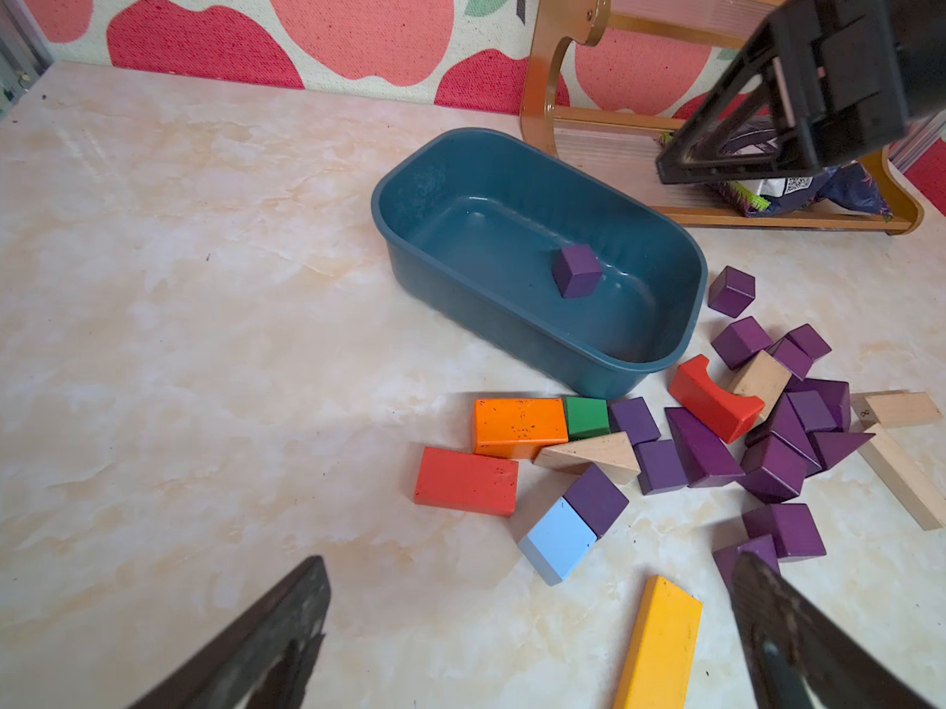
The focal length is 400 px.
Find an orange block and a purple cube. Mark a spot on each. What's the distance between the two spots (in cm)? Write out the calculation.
Orange block: at (518, 426), depth ≈ 24.9 cm
Purple cube: at (577, 272), depth ≈ 32.8 cm
Gap in the image plane ≈ 11.5 cm
Depth gap = 32.8 - 24.9 = 7.9 cm
Distance = √(gap in the image plane² + depth gap²) = √(11.5² + 7.9²) = 14.0 cm
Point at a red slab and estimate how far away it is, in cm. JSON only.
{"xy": [727, 412], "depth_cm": 28.1}
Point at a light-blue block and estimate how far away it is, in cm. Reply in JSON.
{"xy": [557, 542], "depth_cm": 21.7}
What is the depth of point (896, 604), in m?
0.27
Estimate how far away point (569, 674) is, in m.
0.21
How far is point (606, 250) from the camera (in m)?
0.37
